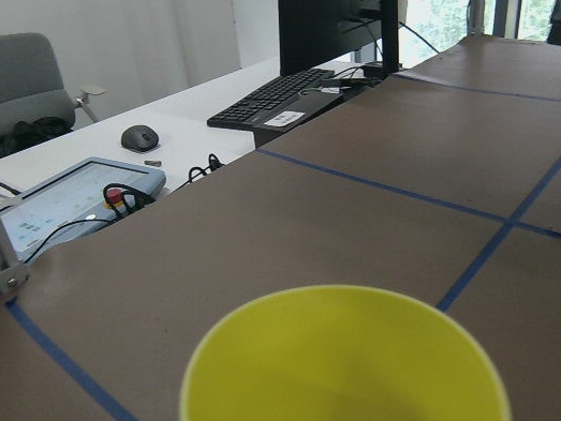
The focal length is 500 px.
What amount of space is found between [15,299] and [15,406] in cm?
15.0

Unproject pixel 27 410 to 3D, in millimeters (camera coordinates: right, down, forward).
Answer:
(-198, 157, 400)

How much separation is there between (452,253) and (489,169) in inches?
7.72

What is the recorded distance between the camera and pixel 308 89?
3.718 ft

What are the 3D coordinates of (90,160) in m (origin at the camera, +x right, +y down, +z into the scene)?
(-0.365, -0.097, 0.969)

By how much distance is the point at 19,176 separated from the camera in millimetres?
1012

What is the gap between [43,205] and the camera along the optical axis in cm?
83.8

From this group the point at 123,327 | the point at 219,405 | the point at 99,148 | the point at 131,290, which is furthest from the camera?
the point at 99,148

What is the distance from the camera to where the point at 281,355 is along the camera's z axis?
16.1cm

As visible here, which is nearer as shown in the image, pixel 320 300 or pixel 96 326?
pixel 320 300

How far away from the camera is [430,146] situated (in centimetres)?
72.3

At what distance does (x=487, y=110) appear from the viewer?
32.01 inches

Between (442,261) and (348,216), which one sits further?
(348,216)

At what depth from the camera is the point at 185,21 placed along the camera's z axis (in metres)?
2.237

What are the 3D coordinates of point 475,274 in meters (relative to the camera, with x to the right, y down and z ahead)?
(0.186, 0.061, 0.472)

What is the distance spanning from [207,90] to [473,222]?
993mm

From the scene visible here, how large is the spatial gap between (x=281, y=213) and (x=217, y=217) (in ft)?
0.264

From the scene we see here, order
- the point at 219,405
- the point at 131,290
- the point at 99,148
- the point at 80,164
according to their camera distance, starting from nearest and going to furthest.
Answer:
1. the point at 219,405
2. the point at 131,290
3. the point at 80,164
4. the point at 99,148

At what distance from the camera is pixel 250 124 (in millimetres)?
1065

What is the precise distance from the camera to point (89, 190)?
86.7 centimetres

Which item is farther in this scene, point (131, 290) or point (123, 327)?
point (131, 290)

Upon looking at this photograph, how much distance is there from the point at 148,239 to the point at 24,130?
1.523m

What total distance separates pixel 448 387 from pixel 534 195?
1.659 feet
